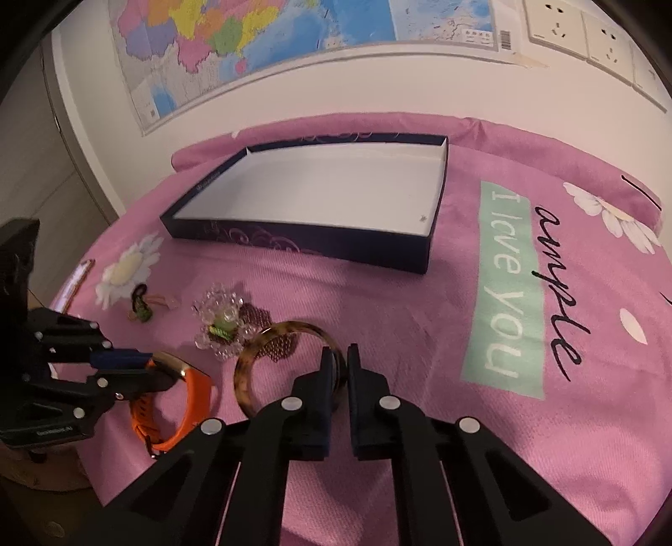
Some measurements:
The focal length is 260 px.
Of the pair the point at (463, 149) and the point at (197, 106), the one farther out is the point at (197, 106).
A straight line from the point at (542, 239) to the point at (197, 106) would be 0.661 m long.
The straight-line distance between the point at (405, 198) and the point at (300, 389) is 0.190 m.
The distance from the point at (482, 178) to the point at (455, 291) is 0.153 m.
